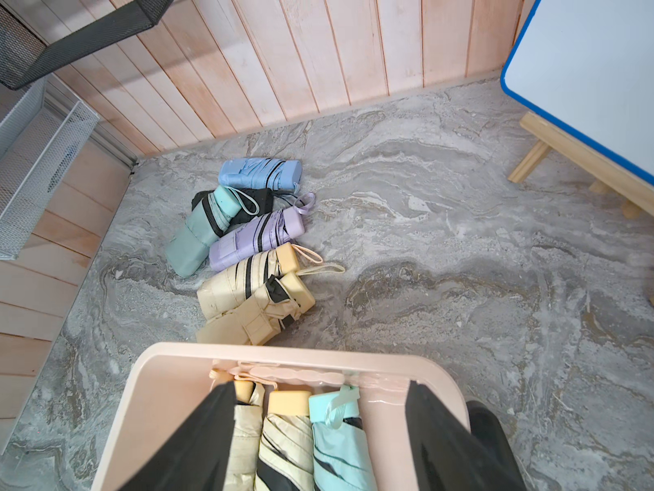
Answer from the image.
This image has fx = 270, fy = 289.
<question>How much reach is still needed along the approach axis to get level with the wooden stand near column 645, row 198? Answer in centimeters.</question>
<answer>The wooden stand near column 645, row 198: 16.7 cm.</answer>
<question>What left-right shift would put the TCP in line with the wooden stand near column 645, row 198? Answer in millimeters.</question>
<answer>Roughly 277 mm to the right for the wooden stand near column 645, row 198.</answer>
